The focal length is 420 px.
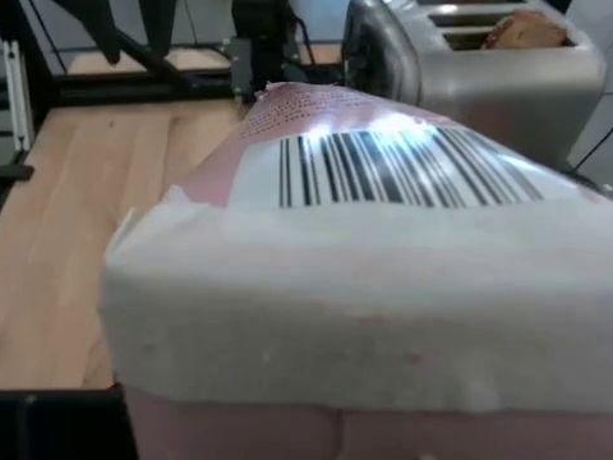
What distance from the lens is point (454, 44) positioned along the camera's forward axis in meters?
0.450

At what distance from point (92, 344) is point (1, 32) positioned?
18.71 inches

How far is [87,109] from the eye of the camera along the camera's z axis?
0.649 meters

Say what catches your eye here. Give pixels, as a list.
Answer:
- barcode [393, 166]

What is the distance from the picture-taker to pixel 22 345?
0.382 meters

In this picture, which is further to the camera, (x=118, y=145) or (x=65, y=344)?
(x=118, y=145)

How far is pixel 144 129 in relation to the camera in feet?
2.036

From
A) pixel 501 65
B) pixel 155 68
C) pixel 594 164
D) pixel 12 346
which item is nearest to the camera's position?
pixel 12 346

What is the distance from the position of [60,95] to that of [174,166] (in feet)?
0.853

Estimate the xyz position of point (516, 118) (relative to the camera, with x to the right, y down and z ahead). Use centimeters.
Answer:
(22.6, -12.0, 45.5)

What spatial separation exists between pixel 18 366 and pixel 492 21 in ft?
2.023

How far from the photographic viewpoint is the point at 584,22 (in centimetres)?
211.9

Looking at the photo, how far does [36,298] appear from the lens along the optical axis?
0.417 metres

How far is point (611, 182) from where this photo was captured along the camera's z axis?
6.216 feet

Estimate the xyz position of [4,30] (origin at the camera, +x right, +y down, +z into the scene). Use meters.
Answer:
(-0.422, -0.279, 0.553)

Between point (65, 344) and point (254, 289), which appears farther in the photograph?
point (65, 344)

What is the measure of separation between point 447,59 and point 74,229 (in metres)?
0.459

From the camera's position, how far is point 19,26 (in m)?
0.555
